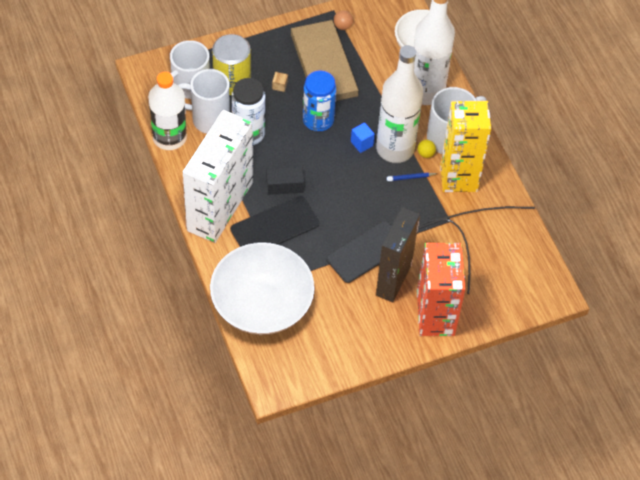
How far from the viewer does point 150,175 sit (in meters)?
3.947

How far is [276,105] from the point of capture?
315.9 cm

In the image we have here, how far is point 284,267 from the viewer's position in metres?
2.935

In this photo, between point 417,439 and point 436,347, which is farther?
point 417,439

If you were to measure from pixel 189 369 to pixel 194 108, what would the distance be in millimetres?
817

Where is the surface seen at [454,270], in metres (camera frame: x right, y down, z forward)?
(0.236, 0.054, 2.773)

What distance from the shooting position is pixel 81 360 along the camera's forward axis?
3.669 metres

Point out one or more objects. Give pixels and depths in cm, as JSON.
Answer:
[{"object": "jar", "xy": [319, 100], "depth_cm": 303.7}, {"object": "box", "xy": [218, 176], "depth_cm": 282.6}]

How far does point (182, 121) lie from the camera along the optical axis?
9.985 feet

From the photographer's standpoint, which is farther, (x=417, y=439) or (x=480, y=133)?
(x=417, y=439)

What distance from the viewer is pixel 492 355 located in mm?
3713

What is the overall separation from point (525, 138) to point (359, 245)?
1.186 m

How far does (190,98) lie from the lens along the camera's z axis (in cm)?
316.0

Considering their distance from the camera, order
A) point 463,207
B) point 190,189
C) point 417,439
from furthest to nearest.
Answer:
point 417,439 → point 463,207 → point 190,189

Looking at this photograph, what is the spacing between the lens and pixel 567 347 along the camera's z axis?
12.243ft

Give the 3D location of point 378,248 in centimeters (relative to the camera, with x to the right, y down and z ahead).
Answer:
(11.1, 1.6, 298.2)

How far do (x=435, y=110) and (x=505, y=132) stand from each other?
97.9cm

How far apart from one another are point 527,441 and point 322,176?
0.915m
